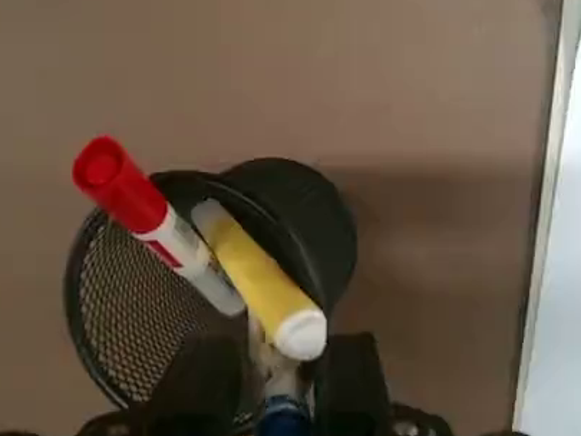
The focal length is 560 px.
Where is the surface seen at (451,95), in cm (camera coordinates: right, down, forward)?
(7.0, -5.3, 23.5)

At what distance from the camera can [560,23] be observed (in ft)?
0.718

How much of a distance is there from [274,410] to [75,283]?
0.082m

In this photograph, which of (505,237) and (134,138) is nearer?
(505,237)

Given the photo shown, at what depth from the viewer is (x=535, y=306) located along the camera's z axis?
0.793 ft

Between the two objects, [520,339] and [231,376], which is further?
[520,339]

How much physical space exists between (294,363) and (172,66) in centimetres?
17.5

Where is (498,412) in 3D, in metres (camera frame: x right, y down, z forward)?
(0.096, 0.090, 0.256)

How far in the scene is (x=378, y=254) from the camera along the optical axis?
0.843 feet

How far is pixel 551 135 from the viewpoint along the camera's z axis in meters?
0.227

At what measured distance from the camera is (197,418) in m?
0.104

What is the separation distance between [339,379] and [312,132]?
15.5cm

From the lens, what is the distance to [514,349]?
0.249m

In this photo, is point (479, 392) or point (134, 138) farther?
point (134, 138)

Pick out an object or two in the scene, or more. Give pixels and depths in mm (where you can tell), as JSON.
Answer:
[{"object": "blue pen", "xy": [286, 428], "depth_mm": 127}, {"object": "black round mesh cup", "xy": [125, 319]}]

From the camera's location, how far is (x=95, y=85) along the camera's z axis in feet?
0.910

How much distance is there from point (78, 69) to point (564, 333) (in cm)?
26.2

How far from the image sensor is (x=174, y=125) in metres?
0.271
